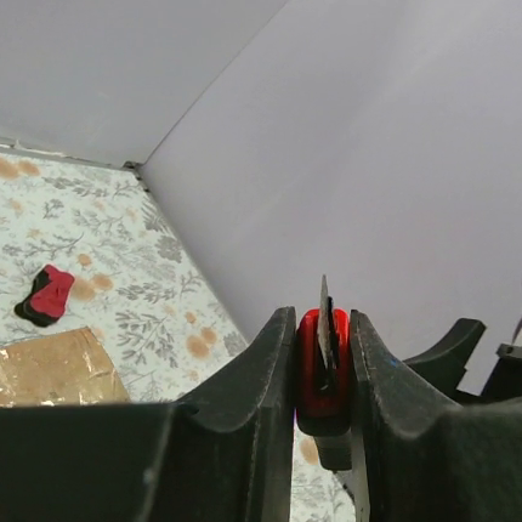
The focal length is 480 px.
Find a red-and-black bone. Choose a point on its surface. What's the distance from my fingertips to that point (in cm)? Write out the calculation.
Where the fingertips would meet: pixel (323, 323), depth ≈ 14.9 cm
Red-and-black bone: pixel (41, 308), depth ≈ 51.4 cm
Forward = object depth − fingertip depth = 51.4 − 14.9 = 36.5 cm
Right of the fingertips ≈ -31.1 cm
Down from the fingertips ≈ 2.9 cm
Distance = √(forward² + right² + down²) = √(36.5² + (-31.1)² + 2.9²) = 48.0 cm
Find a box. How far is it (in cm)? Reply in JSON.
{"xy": [61, 369], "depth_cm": 25.4}
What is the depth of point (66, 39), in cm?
61.1
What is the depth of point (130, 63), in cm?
70.9
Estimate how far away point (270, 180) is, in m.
0.819
